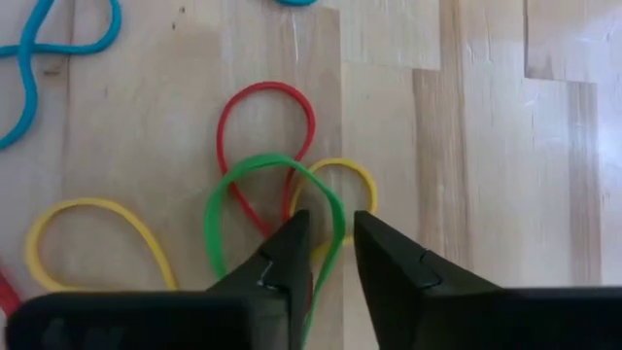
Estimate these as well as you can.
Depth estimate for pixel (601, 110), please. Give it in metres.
0.151 metres

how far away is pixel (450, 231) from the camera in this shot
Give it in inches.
5.1 inches

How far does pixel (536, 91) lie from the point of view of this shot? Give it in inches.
5.6 inches

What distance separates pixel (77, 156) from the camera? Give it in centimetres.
9.7 centimetres

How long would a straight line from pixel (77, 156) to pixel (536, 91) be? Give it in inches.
7.2 inches

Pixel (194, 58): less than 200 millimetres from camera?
yes

